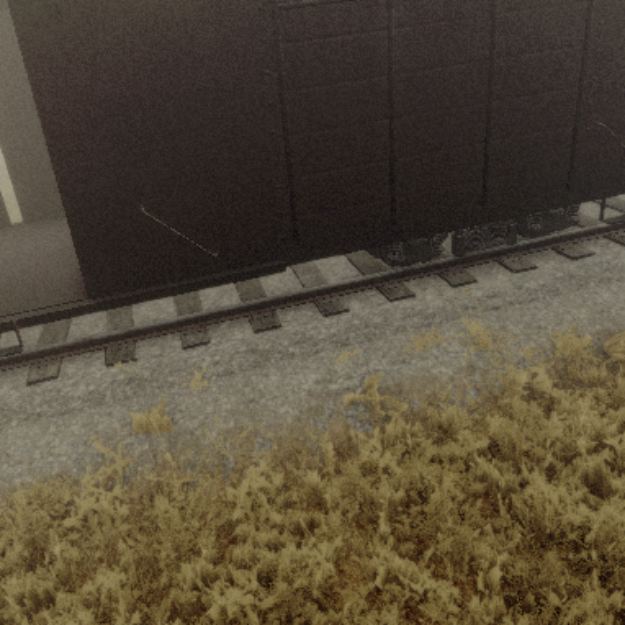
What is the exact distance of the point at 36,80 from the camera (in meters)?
4.70

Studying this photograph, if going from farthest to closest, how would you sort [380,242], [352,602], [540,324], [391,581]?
[540,324] → [380,242] → [391,581] → [352,602]

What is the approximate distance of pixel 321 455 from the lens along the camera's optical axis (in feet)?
20.6

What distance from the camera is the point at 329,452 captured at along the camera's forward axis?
20.1 ft

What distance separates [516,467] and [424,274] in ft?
10.7

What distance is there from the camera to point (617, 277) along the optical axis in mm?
8485

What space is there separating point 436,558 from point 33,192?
7765 mm

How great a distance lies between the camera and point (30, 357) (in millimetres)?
7091

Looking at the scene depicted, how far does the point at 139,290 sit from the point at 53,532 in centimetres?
260

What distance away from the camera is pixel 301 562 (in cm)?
511

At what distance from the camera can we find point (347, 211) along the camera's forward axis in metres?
6.62

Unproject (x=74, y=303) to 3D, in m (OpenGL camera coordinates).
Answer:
(-2.83, 0.11, -5.99)

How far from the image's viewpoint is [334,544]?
4.98 meters

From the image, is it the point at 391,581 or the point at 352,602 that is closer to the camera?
the point at 352,602

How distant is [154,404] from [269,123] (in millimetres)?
3717

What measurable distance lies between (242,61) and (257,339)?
3731 mm

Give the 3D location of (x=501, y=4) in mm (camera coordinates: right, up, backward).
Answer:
(2215, 3630, -5933)

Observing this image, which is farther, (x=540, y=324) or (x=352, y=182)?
(x=540, y=324)

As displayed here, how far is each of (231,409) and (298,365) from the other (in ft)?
3.67

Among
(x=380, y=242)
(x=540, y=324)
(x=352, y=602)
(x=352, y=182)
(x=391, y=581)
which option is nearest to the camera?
(x=352, y=602)

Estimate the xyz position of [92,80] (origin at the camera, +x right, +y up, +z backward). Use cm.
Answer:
(-226, 236, -486)

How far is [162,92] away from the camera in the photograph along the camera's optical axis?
5.15 metres

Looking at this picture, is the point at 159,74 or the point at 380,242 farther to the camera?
the point at 380,242
